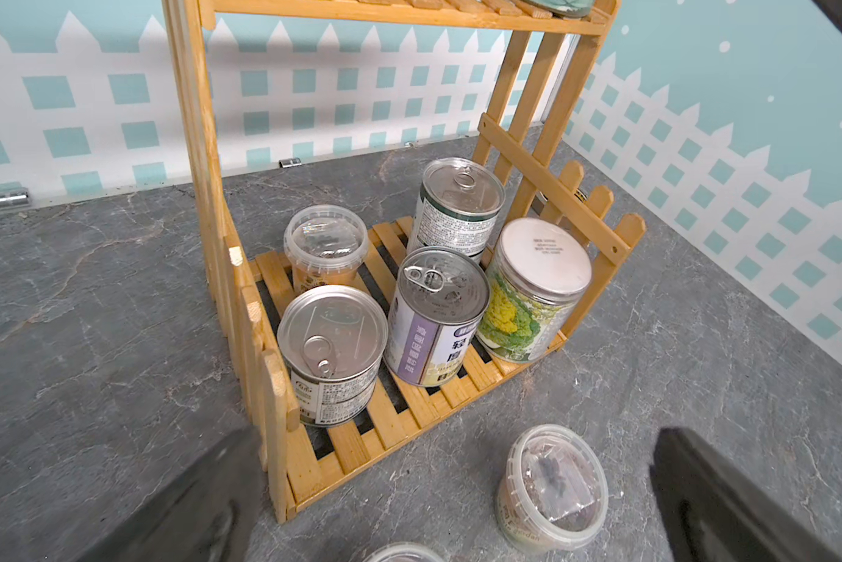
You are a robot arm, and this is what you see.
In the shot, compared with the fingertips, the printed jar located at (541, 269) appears higher.
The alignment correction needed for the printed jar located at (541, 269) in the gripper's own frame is 7.4 cm right and 9.6 cm down.
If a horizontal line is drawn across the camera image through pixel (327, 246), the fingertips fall below it.
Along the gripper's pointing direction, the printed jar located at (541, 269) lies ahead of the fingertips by 22.3 cm.
